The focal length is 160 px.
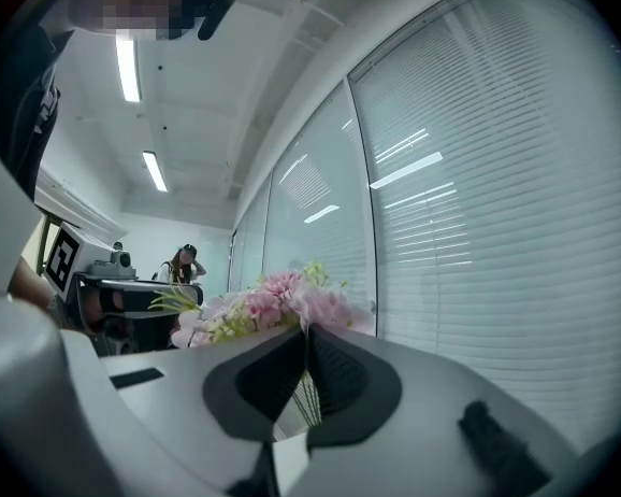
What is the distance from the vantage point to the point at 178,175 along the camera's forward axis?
286.6 cm

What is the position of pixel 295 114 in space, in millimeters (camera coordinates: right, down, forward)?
(-131, -1261, 1263)

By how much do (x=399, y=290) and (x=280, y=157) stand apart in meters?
1.514

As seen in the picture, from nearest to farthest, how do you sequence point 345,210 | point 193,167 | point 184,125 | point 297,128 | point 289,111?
point 345,210 → point 297,128 → point 289,111 → point 184,125 → point 193,167

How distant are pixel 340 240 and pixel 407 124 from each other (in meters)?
0.481

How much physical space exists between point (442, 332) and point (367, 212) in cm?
39.5

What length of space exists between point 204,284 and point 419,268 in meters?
4.207

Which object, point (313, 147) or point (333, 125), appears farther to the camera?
point (313, 147)

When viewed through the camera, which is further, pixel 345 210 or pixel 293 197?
pixel 293 197

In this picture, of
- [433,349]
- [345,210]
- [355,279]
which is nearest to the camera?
[433,349]

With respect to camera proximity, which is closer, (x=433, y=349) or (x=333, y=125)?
(x=433, y=349)

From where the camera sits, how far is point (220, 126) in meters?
1.996

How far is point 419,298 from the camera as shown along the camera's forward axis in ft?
1.172

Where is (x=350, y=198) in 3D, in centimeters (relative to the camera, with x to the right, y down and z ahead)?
(15.7, -19.3, 60.4)

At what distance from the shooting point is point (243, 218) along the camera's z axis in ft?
9.027

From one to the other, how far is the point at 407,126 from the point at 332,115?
1.848 ft

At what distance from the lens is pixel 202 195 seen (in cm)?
371.0

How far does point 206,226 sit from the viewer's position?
12.077ft

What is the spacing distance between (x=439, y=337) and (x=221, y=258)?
4254 mm

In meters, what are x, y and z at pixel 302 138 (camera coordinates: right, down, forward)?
(-0.058, -0.831, 1.080)

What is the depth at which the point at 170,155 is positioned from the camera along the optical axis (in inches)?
89.01

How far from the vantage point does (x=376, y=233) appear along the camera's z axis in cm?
48.0

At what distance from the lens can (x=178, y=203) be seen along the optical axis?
3.370m
